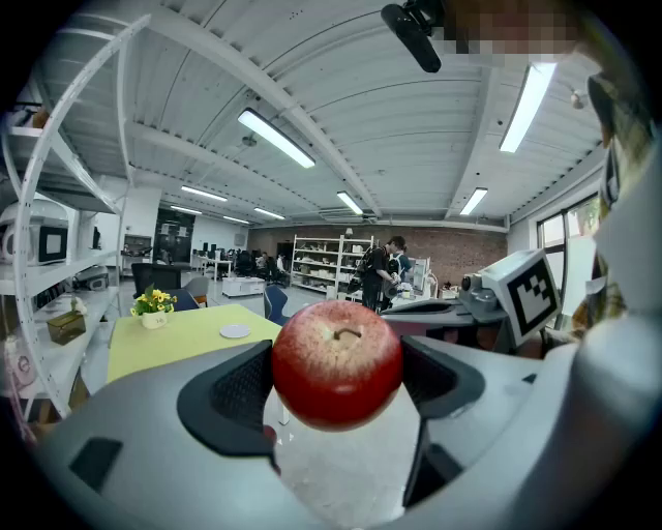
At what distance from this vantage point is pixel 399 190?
3146 mm

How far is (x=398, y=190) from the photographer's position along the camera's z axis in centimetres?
315.2

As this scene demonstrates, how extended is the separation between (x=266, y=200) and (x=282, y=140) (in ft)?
11.648

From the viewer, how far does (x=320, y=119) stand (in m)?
1.536

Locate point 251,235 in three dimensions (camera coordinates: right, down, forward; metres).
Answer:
(-3.508, -1.230, 6.240)

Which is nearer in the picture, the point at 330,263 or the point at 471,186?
the point at 471,186

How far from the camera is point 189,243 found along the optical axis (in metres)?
4.802

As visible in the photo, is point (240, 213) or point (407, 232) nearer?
point (407, 232)

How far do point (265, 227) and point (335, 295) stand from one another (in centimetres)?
403.9

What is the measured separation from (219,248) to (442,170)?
6289 mm

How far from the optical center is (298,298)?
168.18 inches

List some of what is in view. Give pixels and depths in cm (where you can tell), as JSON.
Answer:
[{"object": "small flower pot", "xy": [155, 305]}, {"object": "white plate", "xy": [235, 331], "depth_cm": 66.6}]

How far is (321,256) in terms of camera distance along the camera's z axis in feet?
17.663

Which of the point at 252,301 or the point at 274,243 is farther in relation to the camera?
the point at 274,243

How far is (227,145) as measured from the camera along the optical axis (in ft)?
6.461

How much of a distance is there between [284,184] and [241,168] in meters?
1.116

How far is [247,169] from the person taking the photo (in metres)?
2.763

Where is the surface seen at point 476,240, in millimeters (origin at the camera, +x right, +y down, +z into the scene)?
(4059, -663, 3505)
